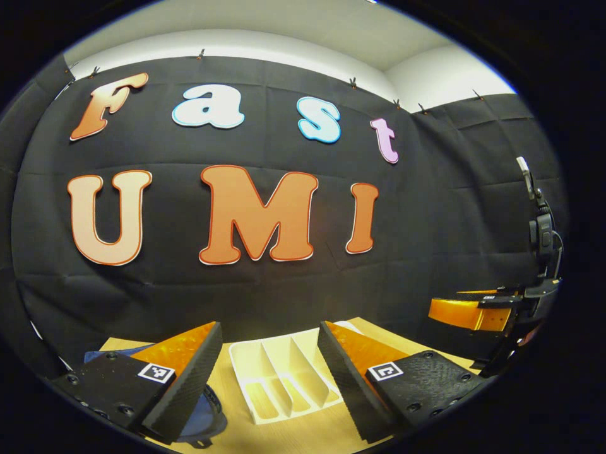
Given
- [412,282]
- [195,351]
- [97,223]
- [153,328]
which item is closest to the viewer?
[195,351]

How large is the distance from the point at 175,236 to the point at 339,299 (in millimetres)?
635

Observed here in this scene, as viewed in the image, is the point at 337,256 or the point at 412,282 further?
the point at 412,282

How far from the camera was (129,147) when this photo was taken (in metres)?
0.382

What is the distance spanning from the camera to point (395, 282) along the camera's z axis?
0.861 m

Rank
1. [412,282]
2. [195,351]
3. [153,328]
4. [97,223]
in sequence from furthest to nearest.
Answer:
[412,282], [153,328], [97,223], [195,351]

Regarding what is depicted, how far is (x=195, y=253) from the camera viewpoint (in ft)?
1.659

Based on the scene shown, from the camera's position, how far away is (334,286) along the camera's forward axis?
28.49 inches

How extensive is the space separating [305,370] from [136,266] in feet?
1.830

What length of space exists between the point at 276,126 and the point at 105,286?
2.660ft

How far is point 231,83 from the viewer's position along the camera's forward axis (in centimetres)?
50.1

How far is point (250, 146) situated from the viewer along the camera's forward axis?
546 millimetres

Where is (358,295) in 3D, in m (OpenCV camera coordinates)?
(0.249, 0.326, 0.799)

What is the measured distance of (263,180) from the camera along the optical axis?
22.41 inches

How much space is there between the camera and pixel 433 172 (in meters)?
1.023

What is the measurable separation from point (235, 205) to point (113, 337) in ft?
2.425

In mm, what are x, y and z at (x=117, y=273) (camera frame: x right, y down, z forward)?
(-529, 156, 387)

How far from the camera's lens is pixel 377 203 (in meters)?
0.809

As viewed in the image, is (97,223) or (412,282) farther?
(412,282)

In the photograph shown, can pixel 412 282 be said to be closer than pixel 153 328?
No

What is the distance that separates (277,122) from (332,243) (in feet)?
1.656

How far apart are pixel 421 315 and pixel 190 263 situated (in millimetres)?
1314

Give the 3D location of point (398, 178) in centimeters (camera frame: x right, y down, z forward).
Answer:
(47.8, -26.9, 89.6)
